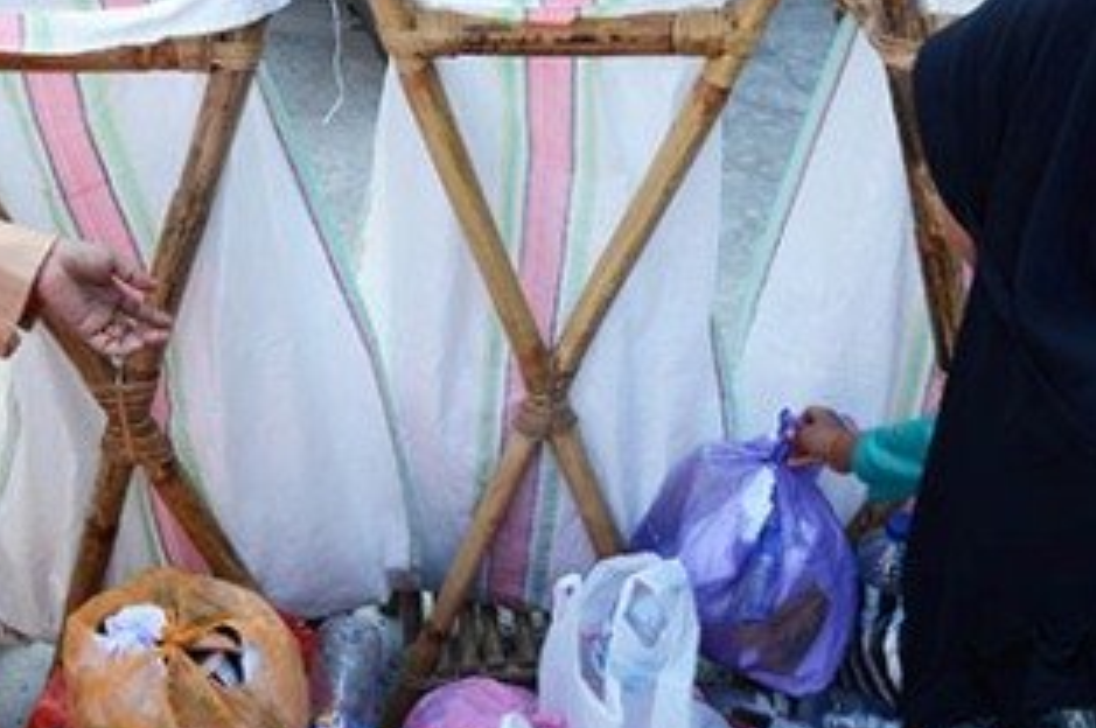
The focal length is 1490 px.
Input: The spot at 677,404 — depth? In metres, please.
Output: Approx. 1.626 m.
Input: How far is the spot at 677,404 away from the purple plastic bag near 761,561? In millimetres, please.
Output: Approx. 228 mm.
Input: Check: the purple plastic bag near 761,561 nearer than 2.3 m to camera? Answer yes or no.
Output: Yes.
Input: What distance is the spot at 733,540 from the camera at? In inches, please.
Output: Approx. 58.3 in.
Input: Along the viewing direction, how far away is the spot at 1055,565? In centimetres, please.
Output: Approx. 84.9 cm.
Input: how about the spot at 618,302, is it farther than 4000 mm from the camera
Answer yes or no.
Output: No.
